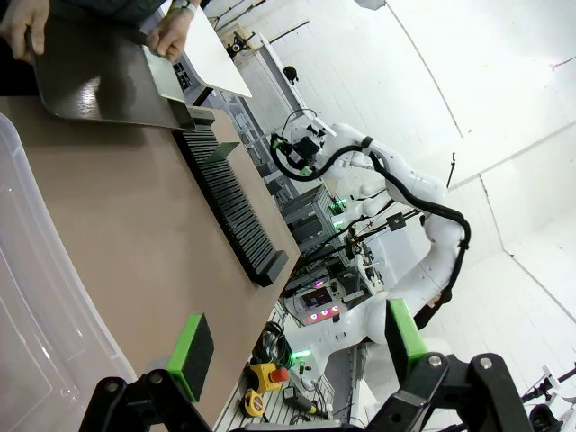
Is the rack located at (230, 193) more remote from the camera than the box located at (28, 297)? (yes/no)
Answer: Yes
